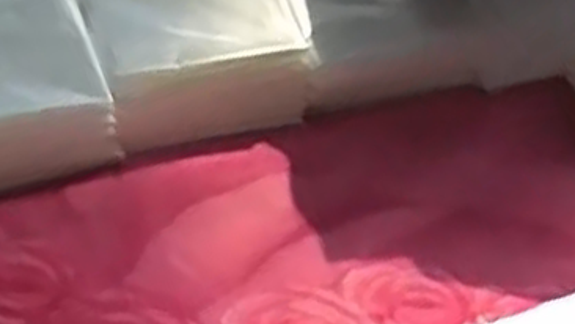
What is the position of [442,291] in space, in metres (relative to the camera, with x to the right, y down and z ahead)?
(0.062, 0.052, 0.442)

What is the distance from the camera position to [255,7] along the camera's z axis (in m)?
0.474

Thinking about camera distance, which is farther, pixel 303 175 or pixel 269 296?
pixel 303 175

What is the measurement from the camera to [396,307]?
0.433 m

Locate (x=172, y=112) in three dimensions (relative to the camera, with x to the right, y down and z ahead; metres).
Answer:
(-0.049, -0.021, 0.475)

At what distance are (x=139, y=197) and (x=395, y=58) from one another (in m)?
0.131

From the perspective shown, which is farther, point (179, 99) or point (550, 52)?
point (550, 52)

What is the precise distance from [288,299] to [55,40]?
0.147 m

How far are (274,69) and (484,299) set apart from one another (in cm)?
13.1

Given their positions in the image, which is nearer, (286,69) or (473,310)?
(473,310)

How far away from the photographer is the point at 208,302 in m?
0.428

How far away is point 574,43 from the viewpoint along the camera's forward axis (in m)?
0.539

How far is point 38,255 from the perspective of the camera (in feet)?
1.441

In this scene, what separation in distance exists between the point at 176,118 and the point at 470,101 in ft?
0.459

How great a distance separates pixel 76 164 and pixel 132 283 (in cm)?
6.3

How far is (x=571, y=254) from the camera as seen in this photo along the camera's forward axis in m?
0.457

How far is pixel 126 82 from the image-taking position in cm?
46.2

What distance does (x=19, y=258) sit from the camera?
43.6 cm

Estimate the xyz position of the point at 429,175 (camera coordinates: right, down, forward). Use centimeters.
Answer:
(6.2, 0.6, 48.6)

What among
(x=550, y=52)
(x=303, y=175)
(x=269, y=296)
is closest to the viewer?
(x=269, y=296)

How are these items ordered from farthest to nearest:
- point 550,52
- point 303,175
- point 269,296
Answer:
point 550,52, point 303,175, point 269,296

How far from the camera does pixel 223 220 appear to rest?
1.500 ft

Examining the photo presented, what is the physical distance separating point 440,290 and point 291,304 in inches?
2.40
